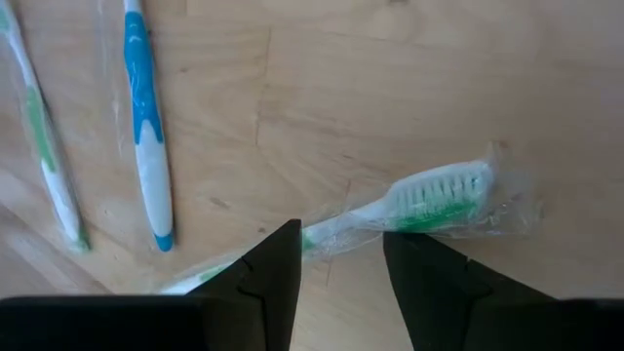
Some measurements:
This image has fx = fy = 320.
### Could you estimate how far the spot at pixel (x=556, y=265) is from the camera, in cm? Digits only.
7.1

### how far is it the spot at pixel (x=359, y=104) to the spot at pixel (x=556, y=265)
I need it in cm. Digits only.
5.9

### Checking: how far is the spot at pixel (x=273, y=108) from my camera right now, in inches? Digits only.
3.7

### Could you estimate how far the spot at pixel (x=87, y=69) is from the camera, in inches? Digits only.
4.9

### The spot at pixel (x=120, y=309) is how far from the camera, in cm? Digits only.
3.5

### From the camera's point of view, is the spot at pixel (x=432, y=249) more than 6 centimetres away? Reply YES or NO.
YES

